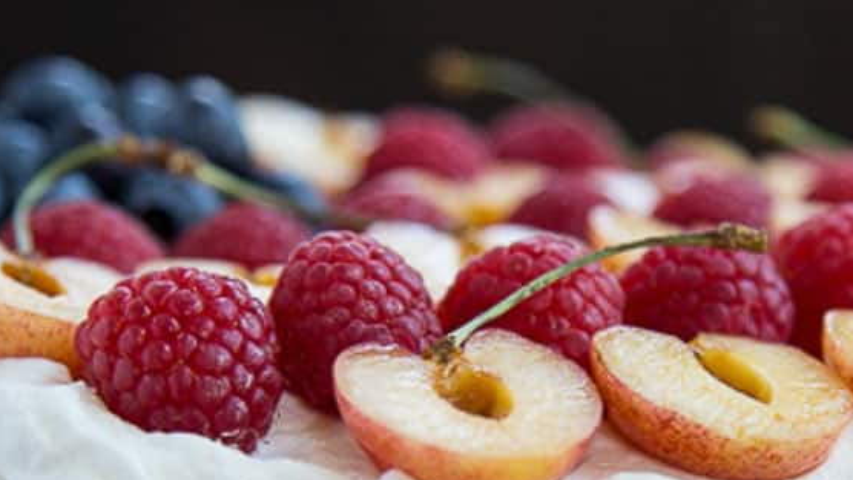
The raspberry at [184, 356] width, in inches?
0.7 inches
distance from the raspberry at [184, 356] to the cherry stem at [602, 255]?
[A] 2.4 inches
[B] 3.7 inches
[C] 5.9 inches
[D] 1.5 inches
[D] 1.5 inches
